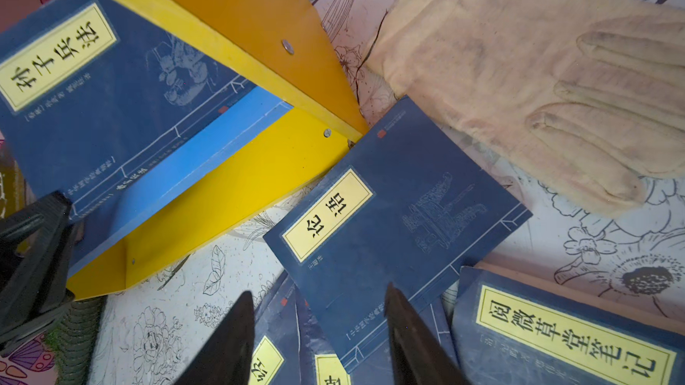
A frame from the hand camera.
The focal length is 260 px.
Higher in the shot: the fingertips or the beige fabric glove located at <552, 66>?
the beige fabric glove located at <552, 66>
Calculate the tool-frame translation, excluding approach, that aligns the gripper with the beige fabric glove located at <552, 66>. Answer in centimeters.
18.5 cm to the right / 5.6 cm up
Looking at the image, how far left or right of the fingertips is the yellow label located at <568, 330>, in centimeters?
16.2 cm to the right
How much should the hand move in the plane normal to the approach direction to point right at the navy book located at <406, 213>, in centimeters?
7.8 cm to the right / 5.4 cm down
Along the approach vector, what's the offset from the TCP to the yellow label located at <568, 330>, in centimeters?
~3.9 cm
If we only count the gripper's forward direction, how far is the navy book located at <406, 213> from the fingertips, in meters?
~0.116 m
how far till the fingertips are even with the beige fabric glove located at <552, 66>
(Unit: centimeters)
~14.7 cm
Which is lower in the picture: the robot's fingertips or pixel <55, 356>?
pixel <55, 356>
